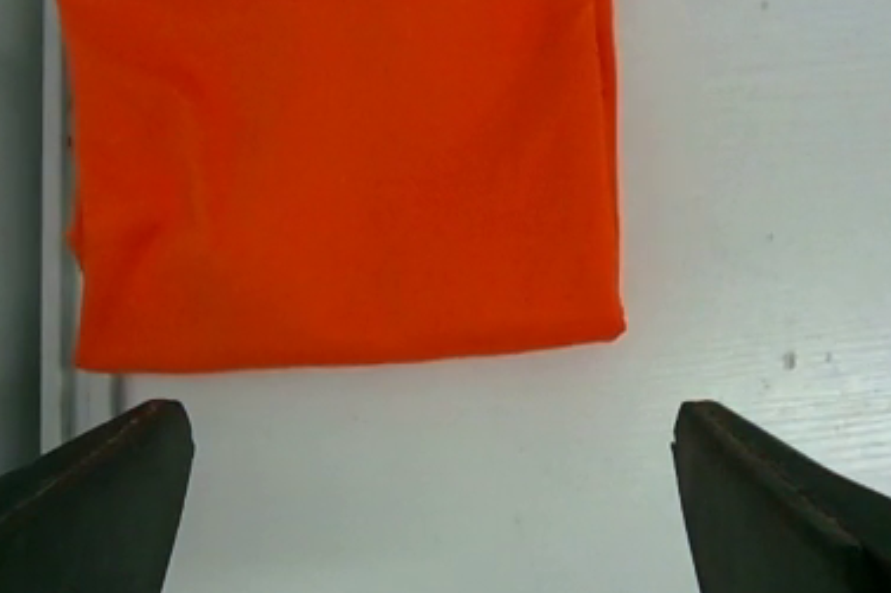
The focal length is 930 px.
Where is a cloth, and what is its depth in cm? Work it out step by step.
Pixel: (346, 131)
Endpoints: (74, 146), (614, 116)
Apparent span = sqrt((614 - 74)**2 + (146 - 116)**2) = 541 px
Physical span ~ 23.7 cm
Distance from the camera = focal length * physical span / apparent span = 930 * 23.7 / 541 = 40.7 cm
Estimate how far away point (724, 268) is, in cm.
42.1
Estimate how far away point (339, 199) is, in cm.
40.5
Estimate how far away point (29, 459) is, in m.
0.53
